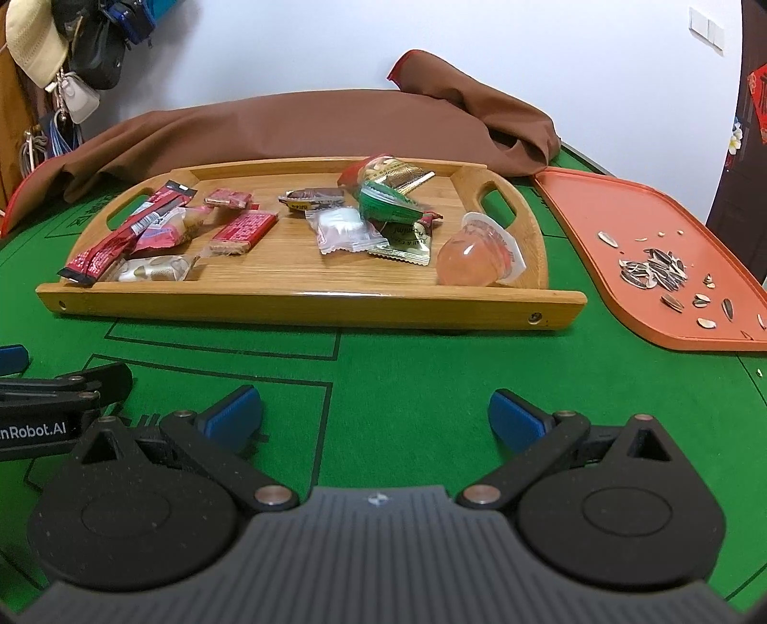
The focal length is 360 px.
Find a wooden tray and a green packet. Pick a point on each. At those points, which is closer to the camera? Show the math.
Wooden tray: at (230, 295), depth ≈ 17.8 cm
Green packet: at (408, 243), depth ≈ 23.9 cm
Depths: 17.8 < 23.9
Answer: wooden tray
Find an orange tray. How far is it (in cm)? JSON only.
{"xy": [587, 204], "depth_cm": 36.2}
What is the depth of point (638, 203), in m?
0.382
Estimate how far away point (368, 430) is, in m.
0.148
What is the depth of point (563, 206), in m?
0.351
